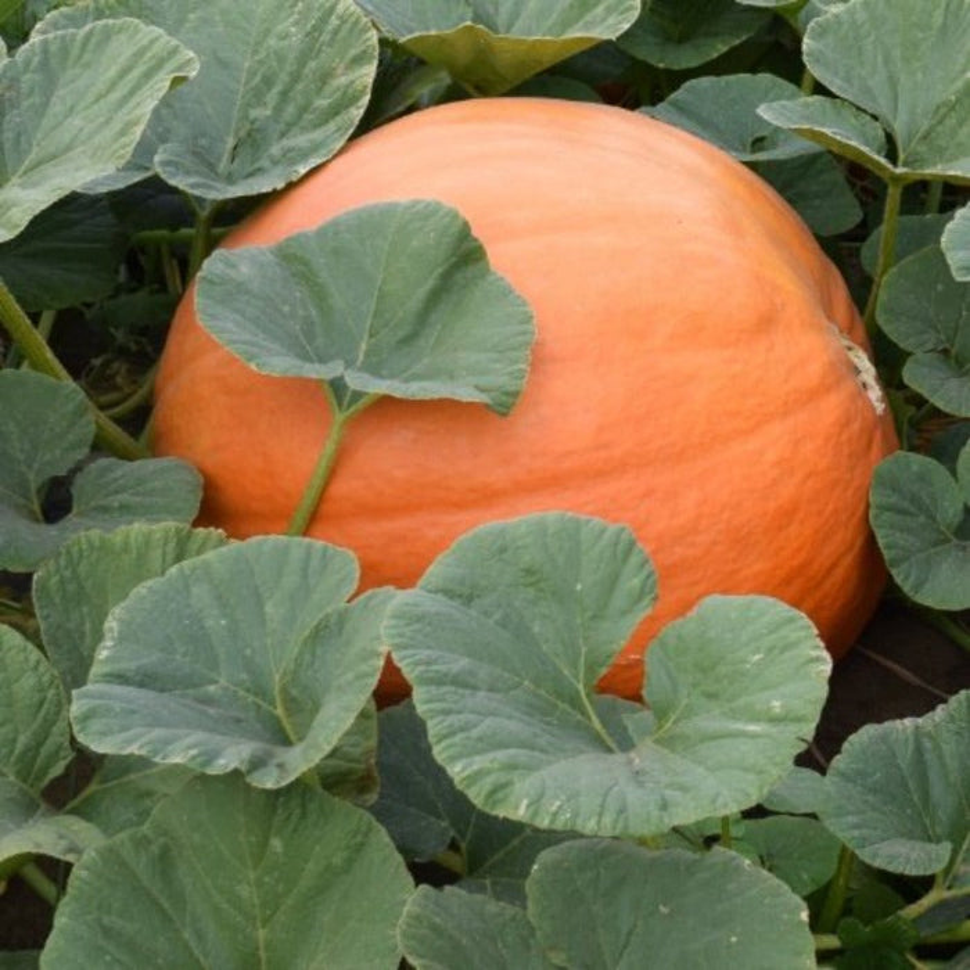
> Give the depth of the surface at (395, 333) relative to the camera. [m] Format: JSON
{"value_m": 2.38}
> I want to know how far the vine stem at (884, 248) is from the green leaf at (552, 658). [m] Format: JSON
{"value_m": 0.81}
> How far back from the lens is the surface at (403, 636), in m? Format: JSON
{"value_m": 2.01}
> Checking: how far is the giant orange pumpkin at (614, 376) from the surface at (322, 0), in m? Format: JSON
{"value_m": 0.47}
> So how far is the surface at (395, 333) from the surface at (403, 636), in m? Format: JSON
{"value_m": 0.43}
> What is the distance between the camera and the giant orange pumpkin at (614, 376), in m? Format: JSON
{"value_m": 2.44}
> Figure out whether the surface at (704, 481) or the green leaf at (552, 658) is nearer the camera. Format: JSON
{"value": "green leaf at (552, 658)"}
